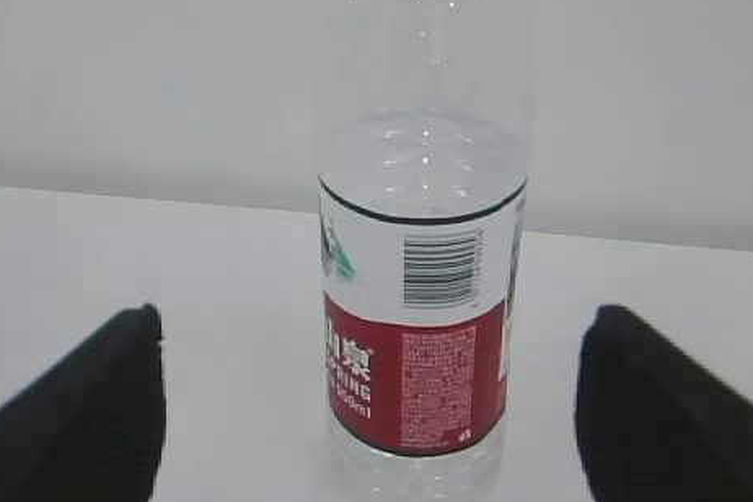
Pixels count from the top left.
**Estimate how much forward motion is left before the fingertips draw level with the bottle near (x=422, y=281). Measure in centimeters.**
9.1

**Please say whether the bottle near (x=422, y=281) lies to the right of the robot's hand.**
yes

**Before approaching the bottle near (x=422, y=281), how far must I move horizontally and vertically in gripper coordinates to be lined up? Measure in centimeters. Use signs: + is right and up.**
[1.8, -4.8]

